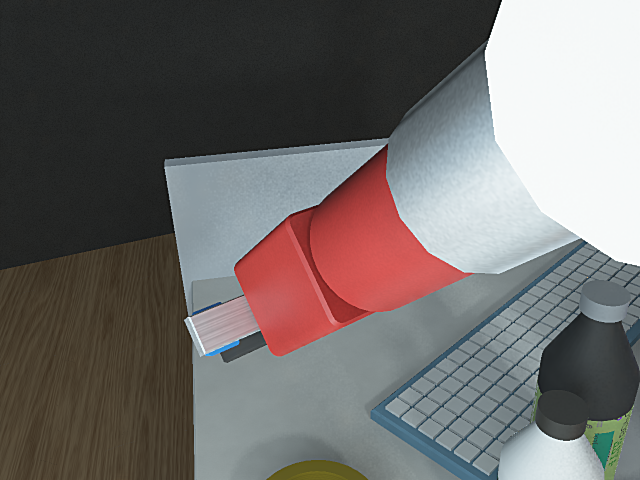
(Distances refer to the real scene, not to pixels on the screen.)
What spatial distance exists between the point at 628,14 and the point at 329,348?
0.655 m

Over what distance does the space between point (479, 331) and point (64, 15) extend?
1.982 meters

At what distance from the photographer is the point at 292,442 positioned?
2.030 feet

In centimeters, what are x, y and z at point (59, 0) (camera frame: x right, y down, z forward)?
(-83.4, -76.7, 220.1)

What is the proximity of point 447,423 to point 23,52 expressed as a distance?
209.4cm

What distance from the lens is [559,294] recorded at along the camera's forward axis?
77.1 cm

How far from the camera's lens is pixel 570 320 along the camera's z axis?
2.395 feet

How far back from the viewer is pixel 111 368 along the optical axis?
2054 millimetres

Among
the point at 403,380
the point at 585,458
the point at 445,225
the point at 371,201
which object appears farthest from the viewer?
the point at 403,380

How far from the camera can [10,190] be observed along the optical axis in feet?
7.954

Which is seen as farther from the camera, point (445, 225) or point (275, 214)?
point (275, 214)

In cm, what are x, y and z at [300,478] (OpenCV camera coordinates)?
(-1.5, 18.4, 53.1)

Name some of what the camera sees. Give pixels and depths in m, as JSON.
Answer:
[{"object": "keyboard", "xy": [498, 369], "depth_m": 0.669}]

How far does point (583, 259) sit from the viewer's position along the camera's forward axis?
831mm

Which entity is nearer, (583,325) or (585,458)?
(585,458)

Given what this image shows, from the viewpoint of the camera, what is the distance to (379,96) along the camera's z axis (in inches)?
110.43

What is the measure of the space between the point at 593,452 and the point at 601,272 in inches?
16.54

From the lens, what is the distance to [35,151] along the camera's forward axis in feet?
7.854
